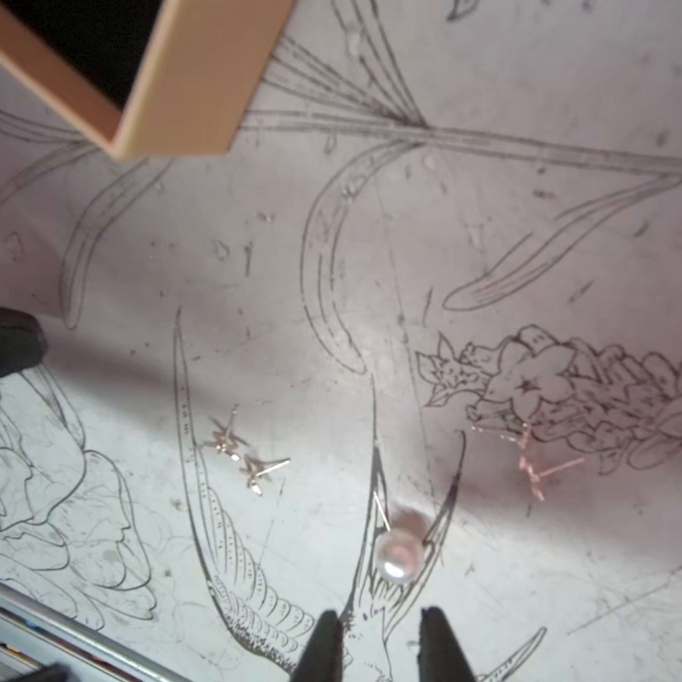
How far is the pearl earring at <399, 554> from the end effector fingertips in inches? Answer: 1.3
